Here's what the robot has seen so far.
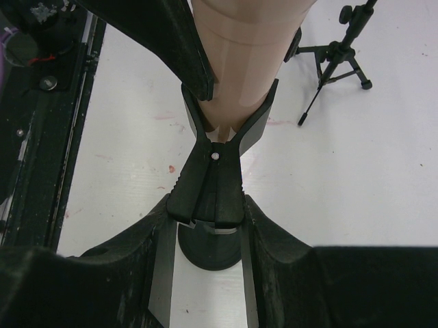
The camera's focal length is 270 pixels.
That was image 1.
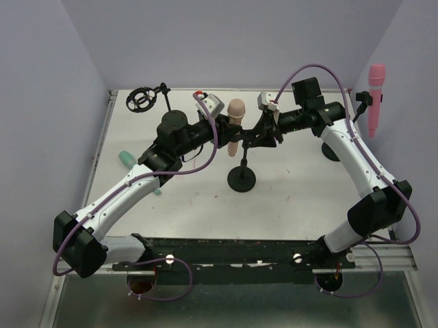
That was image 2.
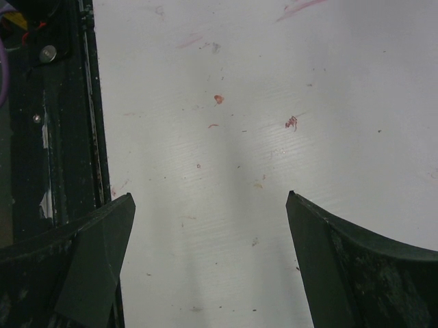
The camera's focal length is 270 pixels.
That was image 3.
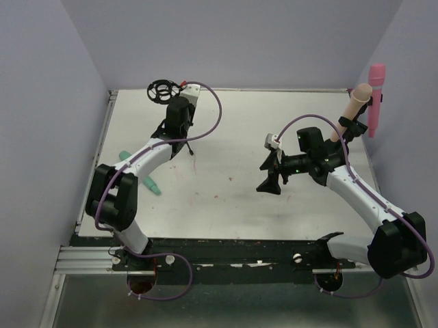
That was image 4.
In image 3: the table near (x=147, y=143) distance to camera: 337 mm
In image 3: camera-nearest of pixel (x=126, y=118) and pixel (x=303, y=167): pixel (x=303, y=167)
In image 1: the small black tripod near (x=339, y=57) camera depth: 404 mm
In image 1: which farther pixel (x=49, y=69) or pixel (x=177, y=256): pixel (x=49, y=69)
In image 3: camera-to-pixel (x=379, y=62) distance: 298 mm
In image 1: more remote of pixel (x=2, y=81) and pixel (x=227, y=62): pixel (x=2, y=81)
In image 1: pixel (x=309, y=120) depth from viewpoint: 473 mm
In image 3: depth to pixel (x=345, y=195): 276 mm
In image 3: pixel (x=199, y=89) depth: 338 mm
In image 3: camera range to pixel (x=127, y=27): 385 mm
